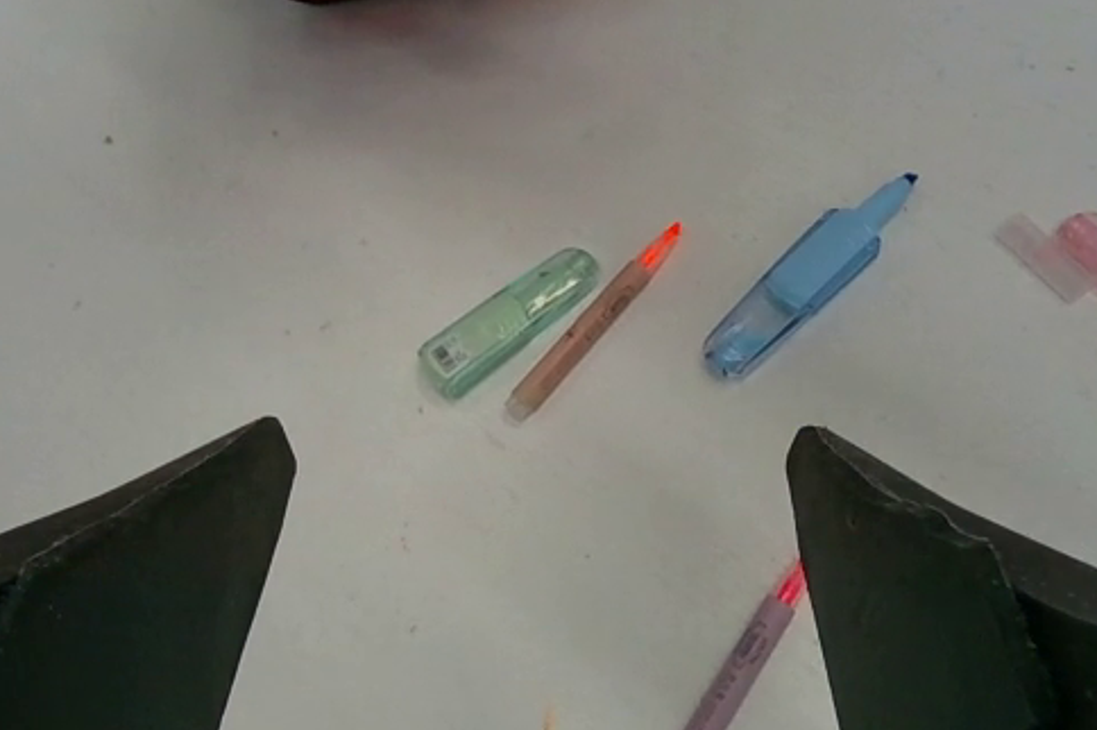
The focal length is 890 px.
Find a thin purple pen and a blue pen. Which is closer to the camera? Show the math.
Thin purple pen: pixel (758, 642), depth ≈ 30.4 cm
Blue pen: pixel (837, 245), depth ≈ 35.2 cm
Comparison: 30.4 < 35.2
Answer: thin purple pen
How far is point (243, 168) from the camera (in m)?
0.459
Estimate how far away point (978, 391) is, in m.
0.328
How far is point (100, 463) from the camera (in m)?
0.403
